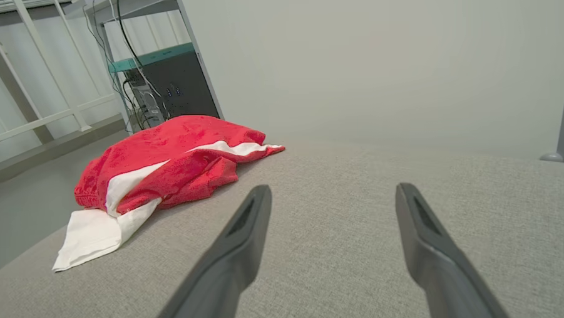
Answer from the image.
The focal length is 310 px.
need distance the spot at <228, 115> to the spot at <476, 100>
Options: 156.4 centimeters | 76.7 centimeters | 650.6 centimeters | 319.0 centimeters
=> 76.7 centimeters
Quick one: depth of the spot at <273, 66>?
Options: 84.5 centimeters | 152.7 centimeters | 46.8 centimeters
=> 84.5 centimeters
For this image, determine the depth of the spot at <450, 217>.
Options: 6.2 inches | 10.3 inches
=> 10.3 inches
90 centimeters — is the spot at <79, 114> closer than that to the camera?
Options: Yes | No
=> No
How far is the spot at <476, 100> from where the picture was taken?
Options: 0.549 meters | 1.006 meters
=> 0.549 meters
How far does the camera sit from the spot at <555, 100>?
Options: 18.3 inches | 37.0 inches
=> 18.3 inches
